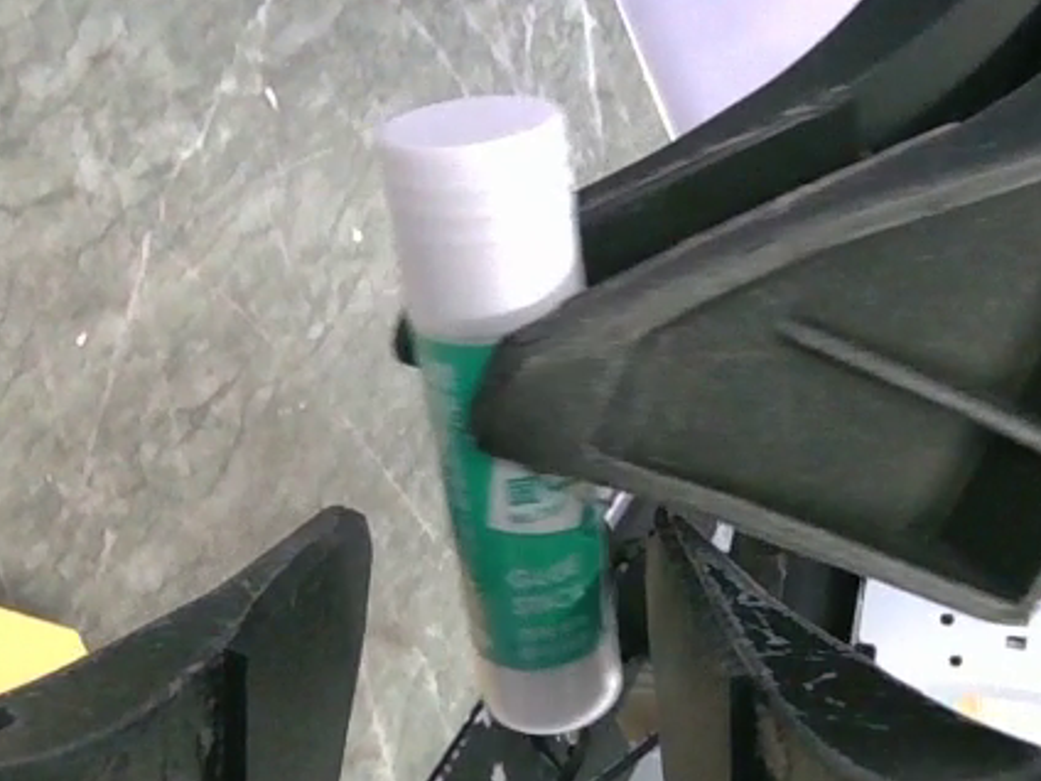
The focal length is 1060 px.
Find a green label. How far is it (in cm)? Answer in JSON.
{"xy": [531, 539], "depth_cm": 12.3}
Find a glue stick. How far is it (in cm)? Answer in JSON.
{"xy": [475, 153], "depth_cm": 10.1}
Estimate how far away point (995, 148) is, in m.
0.117
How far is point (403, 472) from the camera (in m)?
0.479
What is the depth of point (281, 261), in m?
0.429
